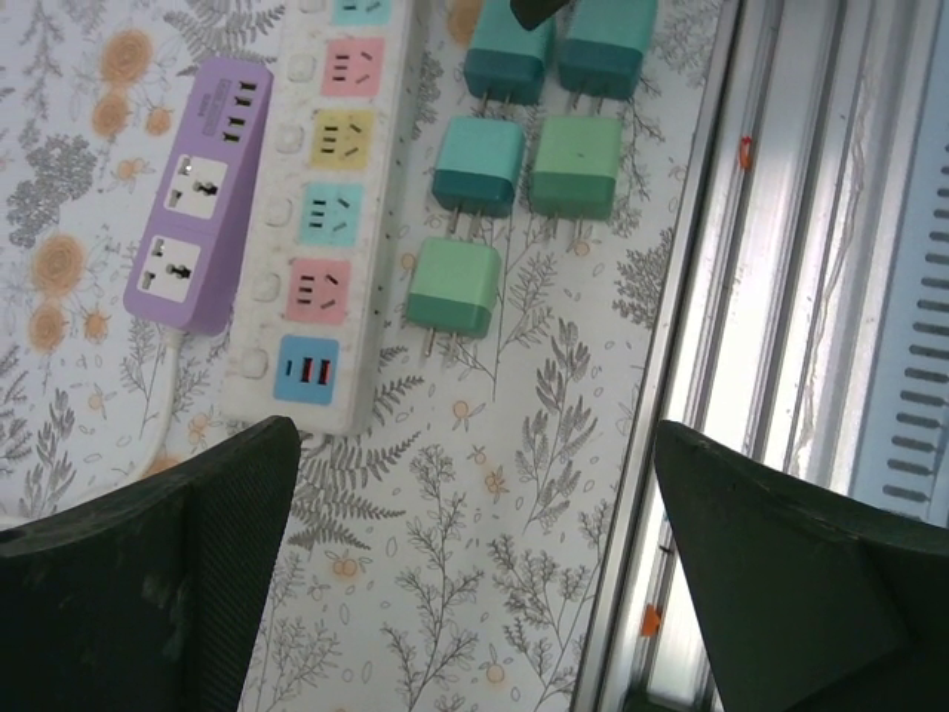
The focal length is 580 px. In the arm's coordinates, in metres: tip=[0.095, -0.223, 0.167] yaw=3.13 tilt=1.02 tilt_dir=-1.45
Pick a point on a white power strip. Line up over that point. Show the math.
White power strip: pixel (331, 177)
Going straight down, the gripper lands at: (540, 434)
Error right in the picture ≈ -0.106 m
Error up in the picture ≈ 0.137 m
Picture right, in the arm's axes = (cos(yaw), sin(yaw)) = (cos(3.13), sin(3.13)) = (-1.000, 0.012)
Picture up, in the arm's axes = (-sin(yaw), cos(yaw)) = (-0.012, -1.000)
Move = error right · picture right + error up · picture up = -0.106 · (-1.000, 0.012) + 0.137 · (-0.012, -1.000) = (0.104, -0.138) m
New position = tip + move = (0.095, -0.223) + (0.104, -0.138) = (0.199, -0.361) m
Length of the move = √(0.104² + (-0.138)²) = 0.173 m
Lined up before moving (within 0.02 m)? 0.173 ≥ 0.02, so no
